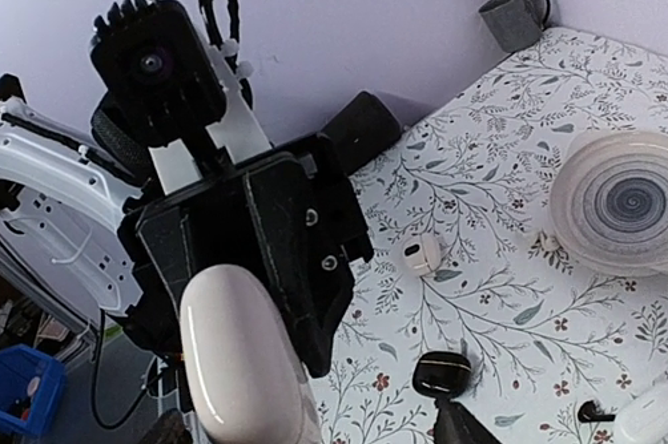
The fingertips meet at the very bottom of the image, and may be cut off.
(1) Tell me the along-axis distance from the gripper's tips to the lid at (634, 196).
Solution: Along the gripper's pointing direction, the lid at (634, 196) lies ahead of the fingertips by 28.1 cm.
(2) Give the horizontal offset in the image from the fingertips to the charging case at (253, 399).
Solution: The lateral offset of the charging case at (253, 399) from the gripper fingertips is 1.2 cm left.
(3) can u tell if the lid at (634, 196) is left or right of gripper
Solution: Relative to the gripper, the lid at (634, 196) is on the right.
(4) Find the gripper-frame vertical offset from the pointing axis to the charging case at (253, 399).
Solution: The vertical component of the charging case at (253, 399)'s offset from the gripper axis, in the wrist image, is 1.4 cm up.
